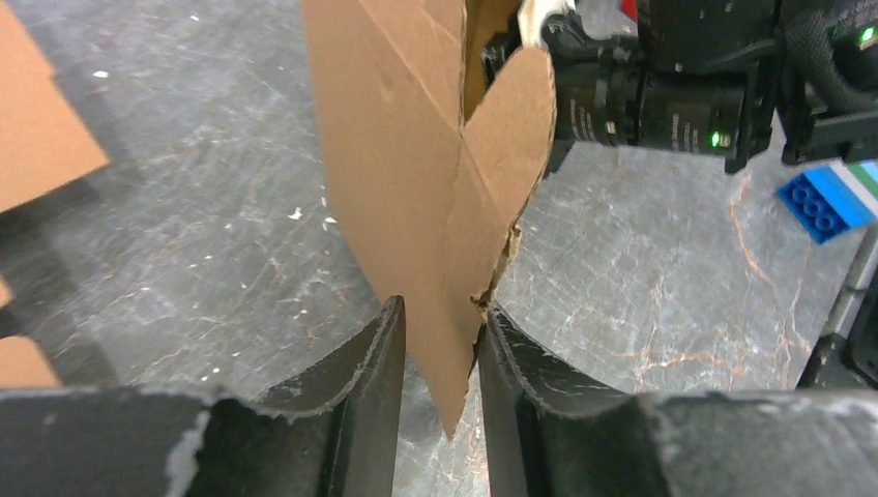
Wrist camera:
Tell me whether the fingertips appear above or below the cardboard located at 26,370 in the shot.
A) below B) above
B
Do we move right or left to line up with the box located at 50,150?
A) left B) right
A
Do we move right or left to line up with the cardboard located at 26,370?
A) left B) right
A
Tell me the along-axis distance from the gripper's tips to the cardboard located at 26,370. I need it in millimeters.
8 millimeters.
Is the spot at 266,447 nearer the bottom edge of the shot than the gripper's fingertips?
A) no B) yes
B
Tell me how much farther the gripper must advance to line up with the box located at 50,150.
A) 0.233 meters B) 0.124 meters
B
